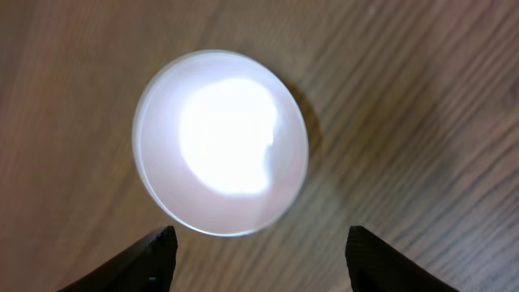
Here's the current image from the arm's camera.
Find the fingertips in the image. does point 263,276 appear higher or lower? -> lower
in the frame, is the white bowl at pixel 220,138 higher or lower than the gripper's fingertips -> higher
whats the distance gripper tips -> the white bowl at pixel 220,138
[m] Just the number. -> 0.132
